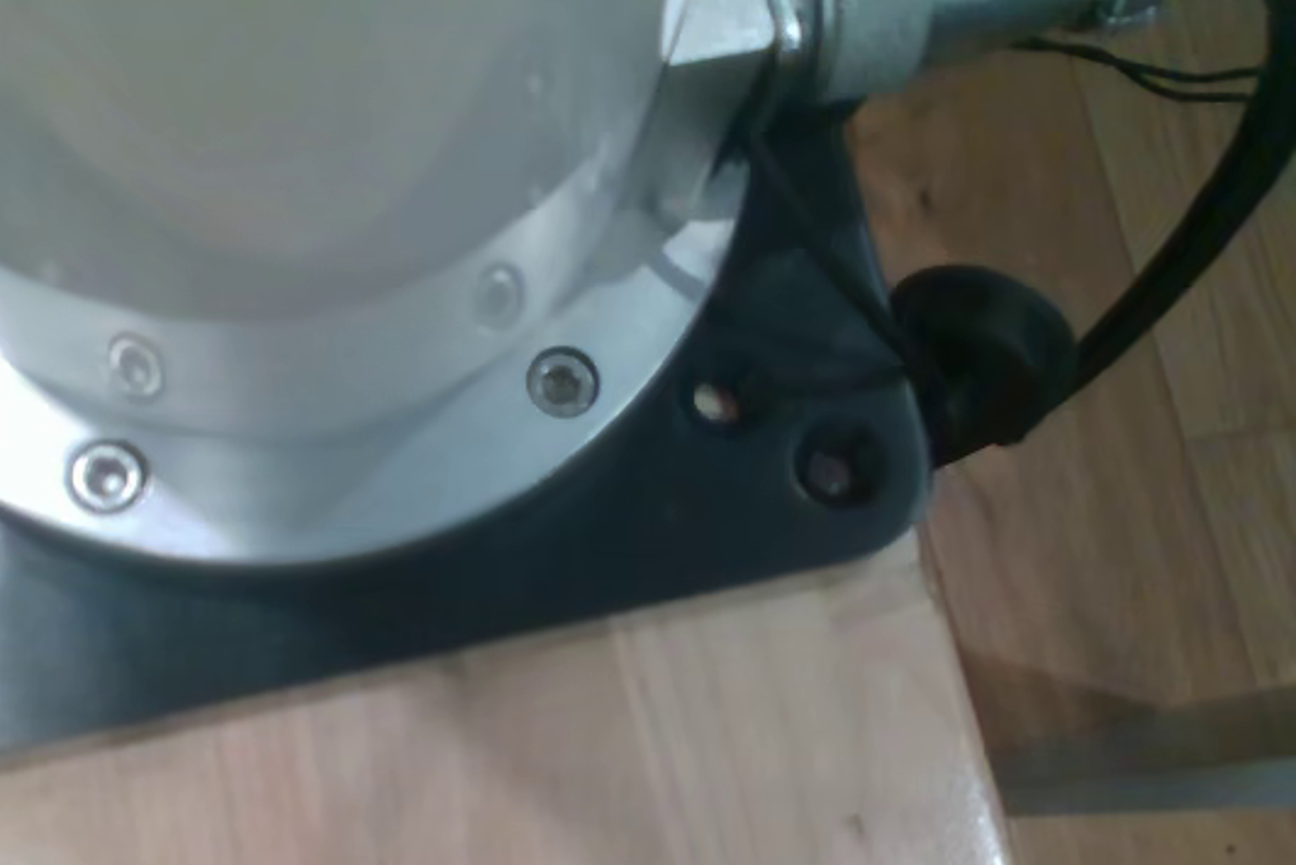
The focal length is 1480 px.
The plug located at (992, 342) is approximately 2cm in width.
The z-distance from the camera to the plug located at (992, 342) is 19cm.
